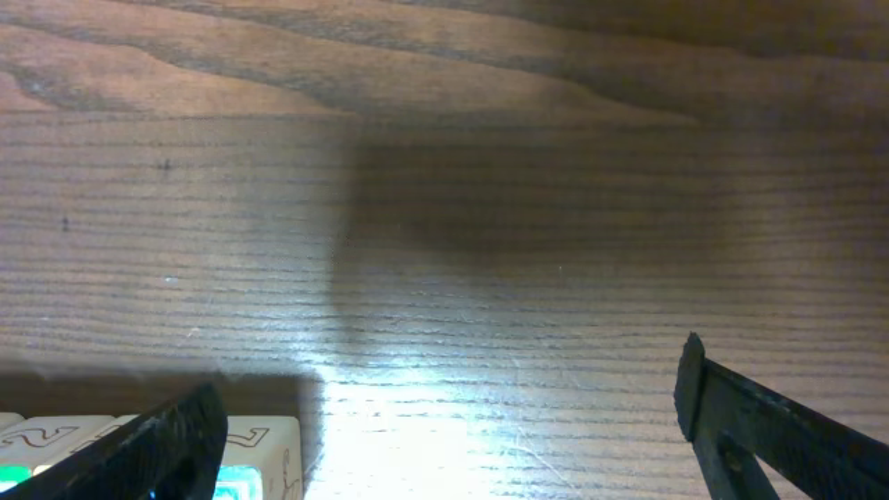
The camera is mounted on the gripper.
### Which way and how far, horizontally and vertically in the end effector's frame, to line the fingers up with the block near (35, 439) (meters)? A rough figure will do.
0.12 meters to the left and 0.03 meters down

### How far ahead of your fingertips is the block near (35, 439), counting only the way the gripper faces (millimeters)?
Approx. 21 millimeters

